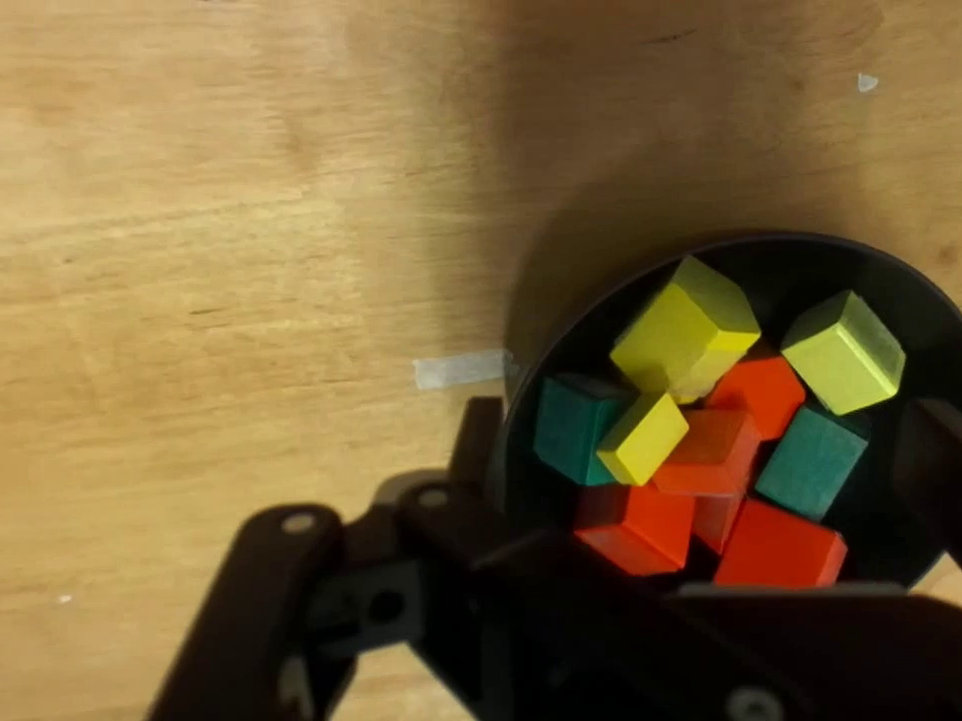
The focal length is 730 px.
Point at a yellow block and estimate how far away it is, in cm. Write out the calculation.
Position in the image: (641, 439)
Opposite edges: (613, 475), (672, 400)
Size in the image = sqrt((672 - 613)^2 + (475 - 400)^2) = 95 px
True size ≈ 3.3 cm
Distance = focal length * true size / size in the image = 730 * 3.3 / 95 = 25.4 cm
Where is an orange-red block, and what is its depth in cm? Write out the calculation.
Position in the image: (704, 469)
Opposite edges: (704, 493), (707, 409)
Size in the image = sqrt((707 - 704)^2 + (493 - 409)^2) = 84 px
True size ≈ 3.1 cm
Distance = focal length * true size / size in the image = 730 * 3.1 / 84 = 26.9 cm
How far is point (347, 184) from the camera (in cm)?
26.3
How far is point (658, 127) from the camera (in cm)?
26.5
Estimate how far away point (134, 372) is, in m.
0.284
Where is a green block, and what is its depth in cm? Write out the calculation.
Position in the image: (820, 449)
Opposite edges: (785, 507), (837, 420)
Size in the image = sqrt((837 - 785)^2 + (507 - 420)^2) = 101 px
True size ≈ 4.1 cm
Distance = focal length * true size / size in the image = 730 * 4.1 / 101 = 29.6 cm
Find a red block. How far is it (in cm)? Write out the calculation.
Position in the image: (785, 554)
Opposite edges: (728, 539), (834, 578)
Size in the image = sqrt((834 - 728)^2 + (578 - 539)^2) = 113 px
True size ≈ 4.2 cm
Distance = focal length * true size / size in the image = 730 * 4.2 / 113 = 27.1 cm
